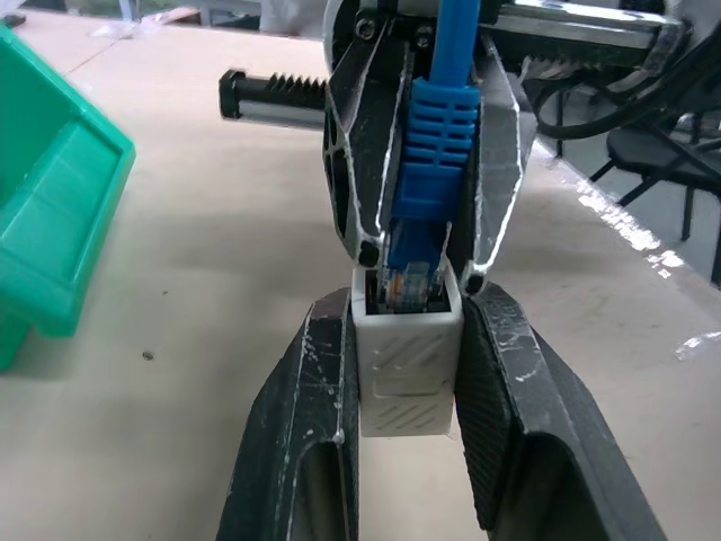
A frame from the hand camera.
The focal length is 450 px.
the white coupler located at (407,372) z distance from camera: 0.08 m.
Euclidean distance the white coupler located at (407,372) to point (23,369): 0.11 m.
point (36,168) depth: 0.14 m.
point (393,224) vs point (126,165) closest: Point (393,224).
point (304,405) distance from lens: 0.06 m.
measured depth of point (623,307): 0.18 m.
